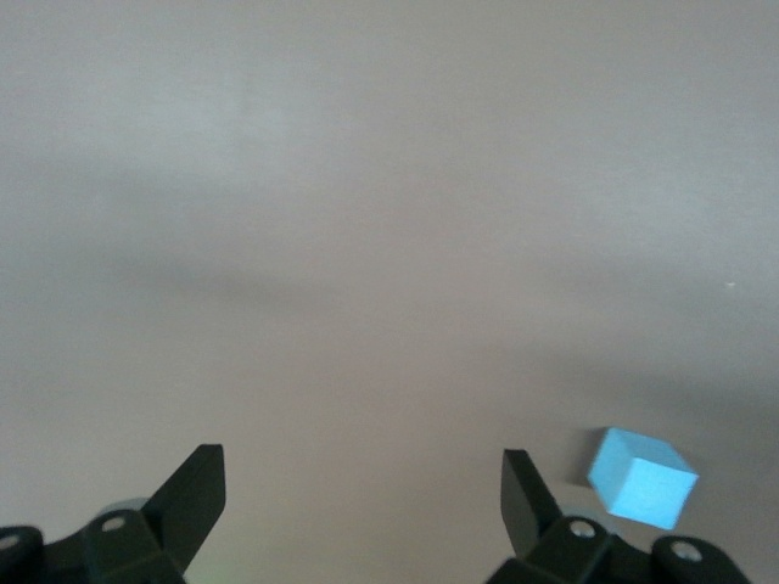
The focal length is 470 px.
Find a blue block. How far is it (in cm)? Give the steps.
Pixel: (642, 479)
Endpoints: (629, 517), (655, 438)
Span in the image = √((655 - 629)² + (517 - 438)²) = 83 px
Physical span ≈ 8.0 cm
Depth = focal length × physical span / span in the image = 470 × 8.0 / 83 = 45.3 cm
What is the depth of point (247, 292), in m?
0.477
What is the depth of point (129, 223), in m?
0.474
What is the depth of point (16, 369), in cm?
52.3
